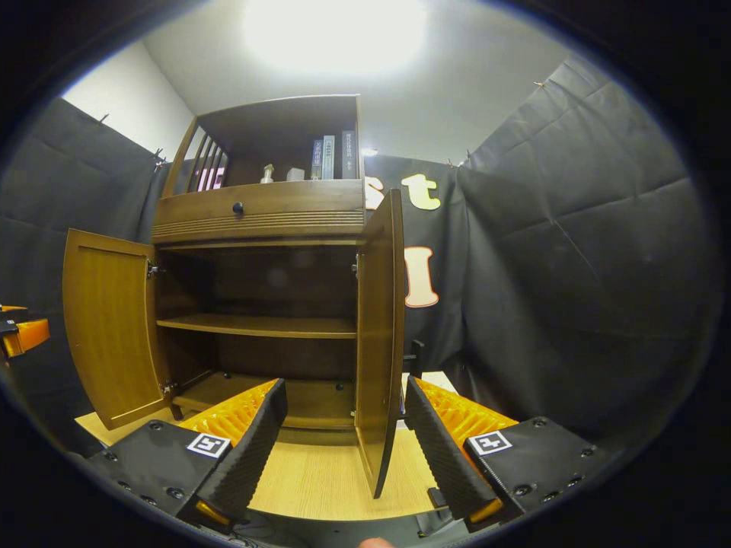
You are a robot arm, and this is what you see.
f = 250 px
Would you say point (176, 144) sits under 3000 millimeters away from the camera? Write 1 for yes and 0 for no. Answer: 1
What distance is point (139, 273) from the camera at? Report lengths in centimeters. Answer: 39.4 centimeters.
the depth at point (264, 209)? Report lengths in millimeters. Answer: Looks like 495 millimeters.
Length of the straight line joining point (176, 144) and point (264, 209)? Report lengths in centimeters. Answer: 149.0 centimeters or so.
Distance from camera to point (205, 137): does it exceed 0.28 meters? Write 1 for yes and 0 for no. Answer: 1
